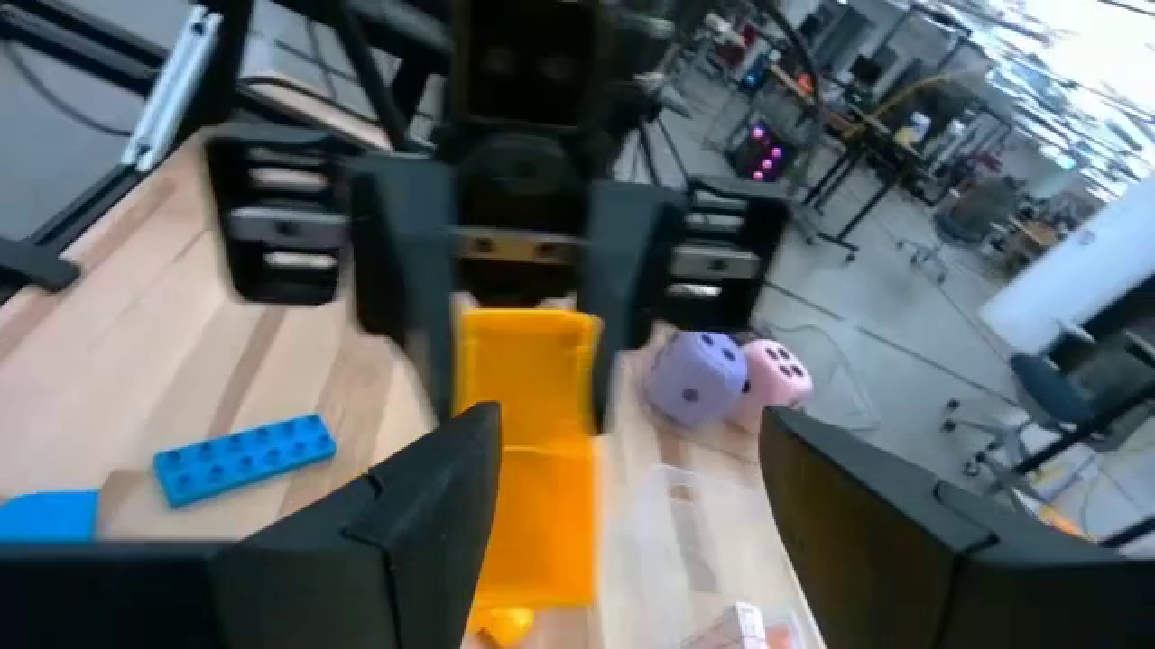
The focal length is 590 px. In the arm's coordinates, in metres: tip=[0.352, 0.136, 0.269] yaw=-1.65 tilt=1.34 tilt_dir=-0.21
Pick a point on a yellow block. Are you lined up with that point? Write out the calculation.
Yellow block: at (527, 348)
Going straight down, the gripper lands at: (545, 529)
Offset right in the picture ≈ -0.017 m
Offset up in the picture ≈ 0.029 m
Picture right, in the arm's axes = (cos(yaw), sin(yaw)) = (cos(-1.65), sin(-1.65)) = (-0.079, -0.997)
Picture up, in the arm's axes = (-sin(yaw), cos(yaw)) = (0.997, -0.079)
Move = offset right · picture right + offset up · picture up = -0.017 · (-0.079, -0.997) + 0.029 · (0.997, -0.079) = (0.030, 0.015) m
Goal = tip + move = (0.352, 0.136) + (0.030, 0.015) = (0.382, 0.151) m
Distance to move = √(0.030² + 0.015²) = 0.034 m
Lined up (within 0.02 m)? 0.034 ≥ 0.02, so no
